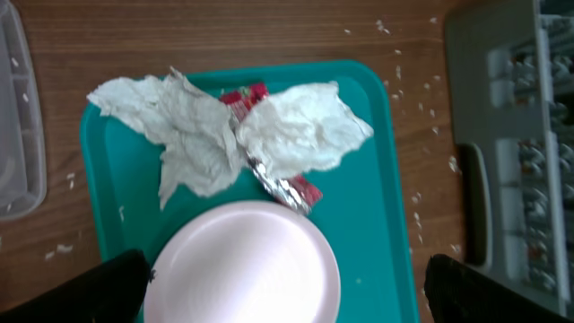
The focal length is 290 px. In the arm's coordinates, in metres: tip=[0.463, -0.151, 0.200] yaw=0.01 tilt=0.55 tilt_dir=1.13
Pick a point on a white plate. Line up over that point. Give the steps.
White plate: at (246, 268)
Where the gripper would land: (235, 203)
Gap right in the picture ~ 0.012 m
Gap up in the picture ~ -0.066 m
Picture right, in the arm's axes = (cos(yaw), sin(yaw)) = (cos(0.01), sin(0.01)) = (1.000, 0.010)
Picture up, in the arm's axes = (-sin(yaw), cos(yaw)) = (-0.010, 1.000)
Move = gap right * picture right + gap up * picture up = 0.012 * (1.000, 0.010) + (-0.066) * (-0.010, 1.000) = (0.013, -0.066) m
New position = tip + move = (0.463, -0.151) + (0.013, -0.066) = (0.476, -0.217) m
Distance to move = sqrt(0.013**2 + (-0.066)**2) = 0.067 m
Lined up already (within 0.02 m)? 0.067 >= 0.02, so no
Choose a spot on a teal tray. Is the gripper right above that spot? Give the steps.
Teal tray: at (357, 215)
Where the gripper would land: (235, 203)
Gap right in the picture ~ 0.138 m
Gap up in the picture ~ -0.018 m
Picture right, in the arm's axes = (cos(yaw), sin(yaw)) = (cos(0.01), sin(0.01)) = (1.000, 0.010)
Picture up, in the arm's axes = (-sin(yaw), cos(yaw)) = (-0.010, 1.000)
Move = gap right * picture right + gap up * picture up = 0.138 * (1.000, 0.010) + (-0.018) * (-0.010, 1.000) = (0.138, -0.017) m
New position = tip + move = (0.463, -0.151) + (0.138, -0.017) = (0.601, -0.168) m
Distance to move = sqrt(0.138**2 + (-0.017)**2) = 0.139 m
Lined up (within 0.02 m)? 0.139 >= 0.02, so no
